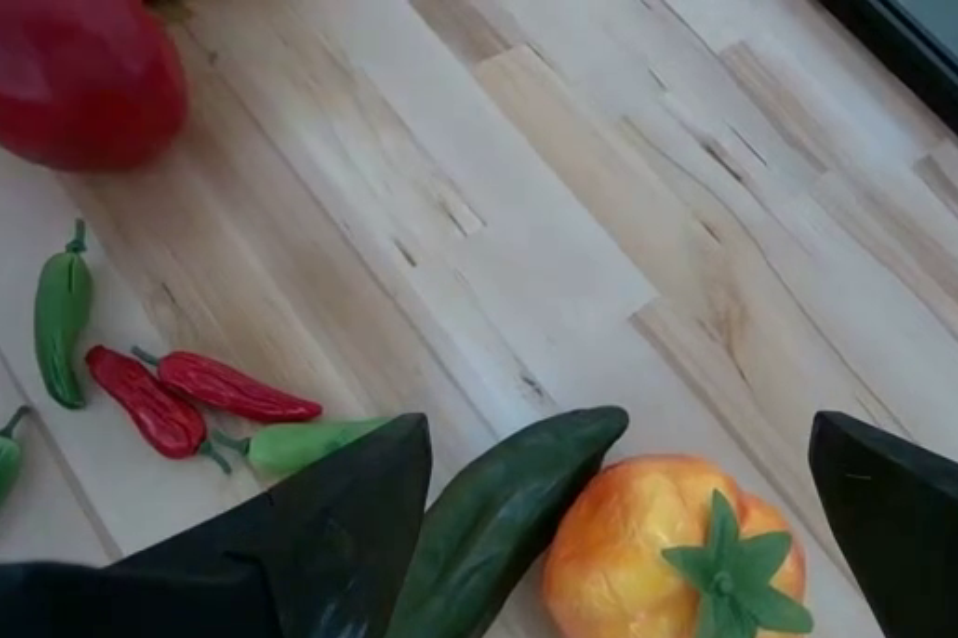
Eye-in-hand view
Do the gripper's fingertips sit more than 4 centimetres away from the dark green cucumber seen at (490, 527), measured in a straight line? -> Yes.
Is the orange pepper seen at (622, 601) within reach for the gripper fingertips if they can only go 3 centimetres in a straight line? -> No.
